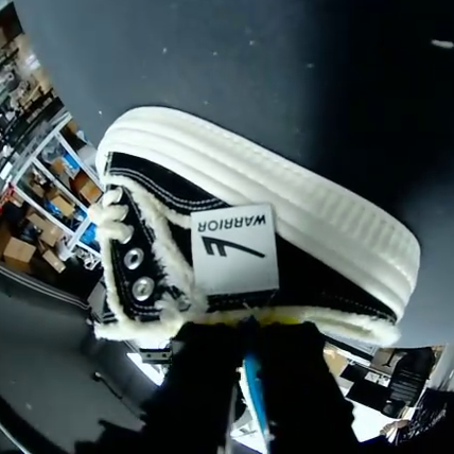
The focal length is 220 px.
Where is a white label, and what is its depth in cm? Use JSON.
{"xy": [232, 239], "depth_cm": 8.9}
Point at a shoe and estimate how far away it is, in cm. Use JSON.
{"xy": [169, 164], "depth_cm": 10.9}
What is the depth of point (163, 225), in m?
0.104
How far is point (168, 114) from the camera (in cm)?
11.9
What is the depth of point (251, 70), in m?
0.070
